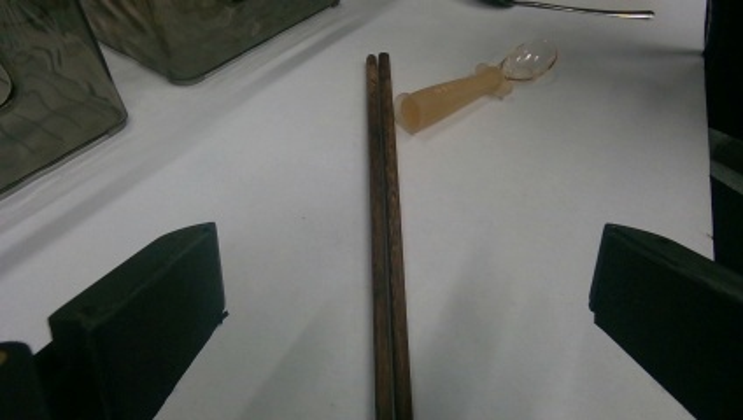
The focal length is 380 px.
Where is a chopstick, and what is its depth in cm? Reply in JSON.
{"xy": [393, 394], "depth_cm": 11.7}
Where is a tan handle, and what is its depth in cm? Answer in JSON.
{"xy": [426, 105], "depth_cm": 19.1}
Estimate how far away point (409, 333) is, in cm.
13.1
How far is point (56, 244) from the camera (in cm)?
13.5
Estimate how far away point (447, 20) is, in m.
0.295
